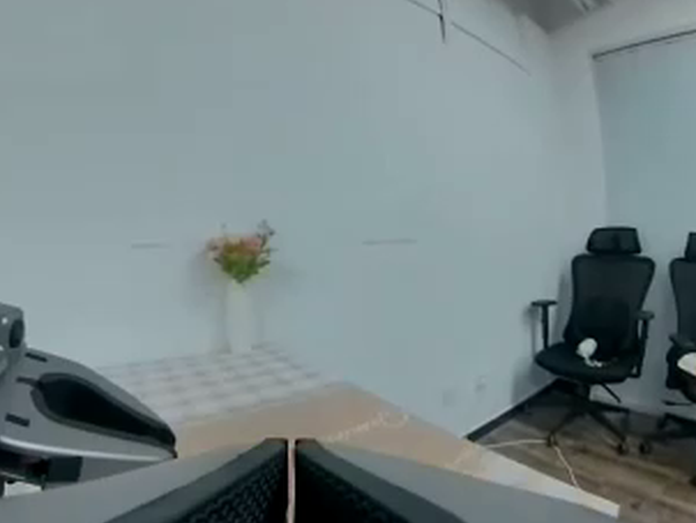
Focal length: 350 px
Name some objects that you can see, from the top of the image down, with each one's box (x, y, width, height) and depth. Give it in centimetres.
1. flower bouquet: [207, 221, 70, 62], 87.6 cm
2. black office chair: [532, 228, 123, 226], 163.3 cm
3. white flower vase: [224, 279, 34, 76], 92.7 cm

